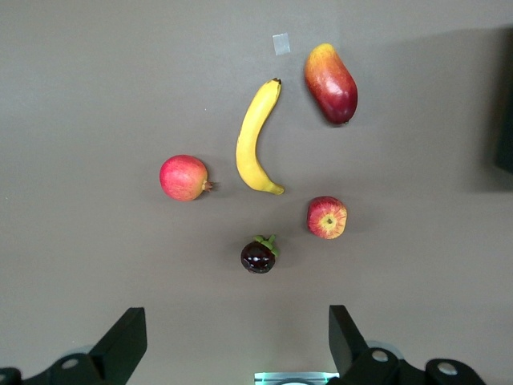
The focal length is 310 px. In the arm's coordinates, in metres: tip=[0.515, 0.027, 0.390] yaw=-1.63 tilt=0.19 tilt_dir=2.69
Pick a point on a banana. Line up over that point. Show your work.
Banana: pixel (252, 172)
Going straight down, the gripper lands at: (269, 171)
Gap right in the image ≈ -0.027 m
Gap up in the image ≈ 0.005 m
Image right, in the arm's axes = (cos(yaw), sin(yaw)) = (cos(-1.63), sin(-1.63)) = (-0.059, -0.998)
Image up, in the arm's axes = (-sin(yaw), cos(yaw)) = (0.998, -0.059)
Move = gap right * image right + gap up * image up = -0.027 * (-0.059, -0.998) + 0.005 * (0.998, -0.059) = (0.007, 0.027) m
New position = tip + move = (0.515, 0.027) + (0.007, 0.027) = (0.522, 0.054) m
Length of the move = sqrt(0.007^2 + 0.027^2) = 0.028 m
Lined up before the move (within 0.02 m)? 0.028 >= 0.02, so no
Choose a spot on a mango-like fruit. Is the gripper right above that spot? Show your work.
Mango-like fruit: pixel (330, 82)
Going straight down, the gripper lands at: (269, 171)
Gap right in the image ≈ 0.093 m
Gap up in the image ≈ 0.144 m
Image right, in the arm's axes = (cos(yaw), sin(yaw)) = (cos(-1.63), sin(-1.63)) = (-0.059, -0.998)
Image up, in the arm's axes = (-sin(yaw), cos(yaw)) = (0.998, -0.059)
Move = gap right * image right + gap up * image up = 0.093 * (-0.059, -0.998) + 0.144 * (0.998, -0.059) = (0.138, -0.101) m
New position = tip + move = (0.515, 0.027) + (0.138, -0.101) = (0.653, -0.074) m
Length of the move = sqrt(0.138^2 + (-0.101)^2) = 0.171 m
Lined up (within 0.02 m)? 0.171 >= 0.02, so no
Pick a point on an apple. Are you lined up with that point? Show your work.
Apple: pixel (326, 216)
Going straight down, the gripper lands at: (269, 171)
Gap right in the image ≈ 0.094 m
Gap up in the image ≈ -0.062 m
Image right, in the arm's axes = (cos(yaw), sin(yaw)) = (cos(-1.63), sin(-1.63)) = (-0.059, -0.998)
Image up, in the arm's axes = (-sin(yaw), cos(yaw)) = (0.998, -0.059)
Move = gap right * image right + gap up * image up = 0.094 * (-0.059, -0.998) + (-0.062) * (0.998, -0.059) = (-0.067, -0.090) m
New position = tip + move = (0.515, 0.027) + (-0.067, -0.090) = (0.448, -0.063) m
Length of the move = sqrt((-0.067)^2 + (-0.090)^2) = 0.112 m
Lined up (within 0.02 m)? 0.112 >= 0.02, so no
